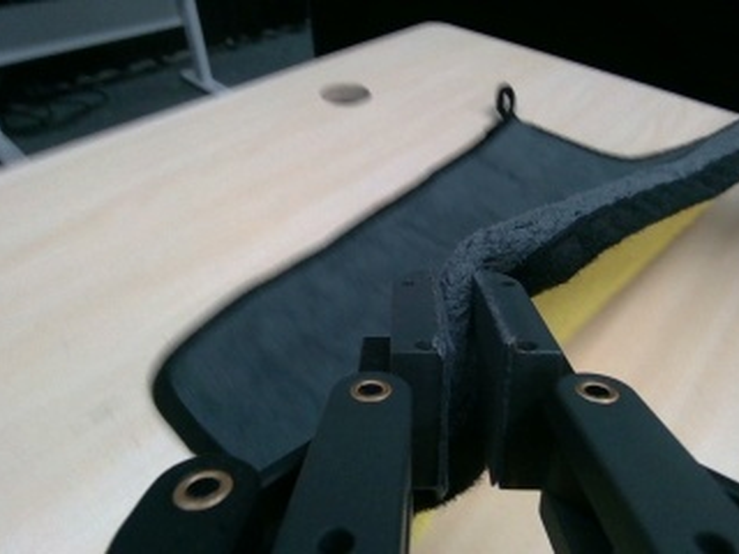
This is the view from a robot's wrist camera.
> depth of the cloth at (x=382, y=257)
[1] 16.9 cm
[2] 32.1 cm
[2]
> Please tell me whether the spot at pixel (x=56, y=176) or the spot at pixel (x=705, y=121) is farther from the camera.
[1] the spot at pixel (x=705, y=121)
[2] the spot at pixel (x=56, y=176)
[1]
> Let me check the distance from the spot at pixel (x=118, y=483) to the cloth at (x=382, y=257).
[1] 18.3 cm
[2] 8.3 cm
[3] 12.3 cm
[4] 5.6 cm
[1]
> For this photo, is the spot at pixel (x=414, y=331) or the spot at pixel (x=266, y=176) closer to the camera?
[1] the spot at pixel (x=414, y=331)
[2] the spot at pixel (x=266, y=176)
[1]
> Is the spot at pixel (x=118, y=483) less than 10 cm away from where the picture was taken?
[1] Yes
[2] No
[2]
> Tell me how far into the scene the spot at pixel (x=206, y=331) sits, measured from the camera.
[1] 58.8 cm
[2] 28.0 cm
[2]
